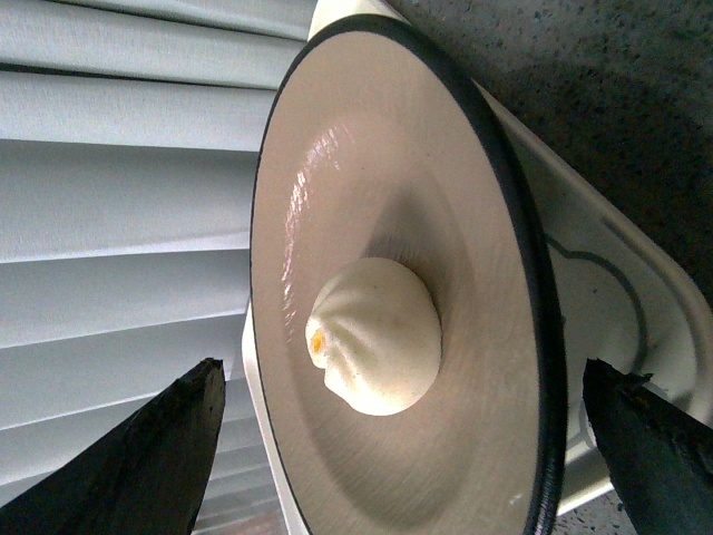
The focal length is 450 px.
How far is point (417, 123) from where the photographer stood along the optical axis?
0.13m

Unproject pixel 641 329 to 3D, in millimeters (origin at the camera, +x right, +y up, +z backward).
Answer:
(73, -15, -114)

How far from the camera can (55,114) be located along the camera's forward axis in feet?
0.88

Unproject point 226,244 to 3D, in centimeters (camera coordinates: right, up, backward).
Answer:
(-12.2, 2.6, -41.4)

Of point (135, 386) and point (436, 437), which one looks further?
point (135, 386)

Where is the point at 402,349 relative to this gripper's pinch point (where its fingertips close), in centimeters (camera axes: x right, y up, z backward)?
(0.7, -0.2, -4.2)

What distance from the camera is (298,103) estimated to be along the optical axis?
198mm

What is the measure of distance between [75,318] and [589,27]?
454 millimetres

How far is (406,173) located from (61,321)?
0.40 metres

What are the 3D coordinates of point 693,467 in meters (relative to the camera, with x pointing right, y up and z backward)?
(0.053, -0.031, -0.069)

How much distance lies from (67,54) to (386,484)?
28.2cm

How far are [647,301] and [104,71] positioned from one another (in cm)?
30.4

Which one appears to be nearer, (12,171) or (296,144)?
(296,144)

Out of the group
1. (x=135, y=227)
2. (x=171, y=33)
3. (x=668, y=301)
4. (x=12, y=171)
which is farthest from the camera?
(x=135, y=227)

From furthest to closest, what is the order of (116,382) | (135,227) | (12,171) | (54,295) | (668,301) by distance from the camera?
(116,382), (54,295), (135,227), (12,171), (668,301)

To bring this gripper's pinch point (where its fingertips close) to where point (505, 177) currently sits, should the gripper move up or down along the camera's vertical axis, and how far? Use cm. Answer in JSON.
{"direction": "up", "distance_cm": 4.1}

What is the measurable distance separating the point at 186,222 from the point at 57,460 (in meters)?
0.46

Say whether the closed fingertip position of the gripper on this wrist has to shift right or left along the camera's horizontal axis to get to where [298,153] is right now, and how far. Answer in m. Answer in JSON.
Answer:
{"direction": "left", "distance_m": 0.037}

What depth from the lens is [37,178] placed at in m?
0.32

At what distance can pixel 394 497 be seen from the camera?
17.5 centimetres

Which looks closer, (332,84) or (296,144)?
(332,84)

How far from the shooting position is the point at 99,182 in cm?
33.6

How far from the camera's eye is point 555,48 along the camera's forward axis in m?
0.14

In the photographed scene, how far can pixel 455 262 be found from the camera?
0.14m

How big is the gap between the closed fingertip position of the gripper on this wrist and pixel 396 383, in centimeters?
4.6

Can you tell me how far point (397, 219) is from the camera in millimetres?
170

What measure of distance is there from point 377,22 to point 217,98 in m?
0.21
